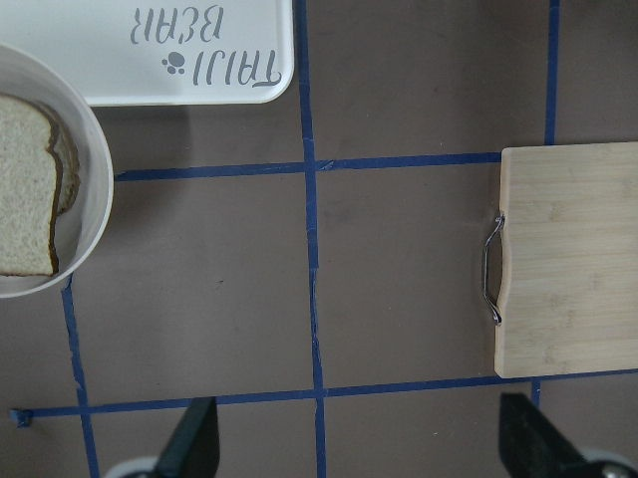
The distance between the camera and the point at (x=444, y=127) comes out to 17.6 inches.
From the lens, the point at (x=368, y=461) is about 20.1 inches away.
The estimated distance from the point at (x=229, y=146) to the point at (x=172, y=437) is 13.8 inches.
Along the camera's viewing axis, the point at (x=293, y=138) is 17.3 inches out.
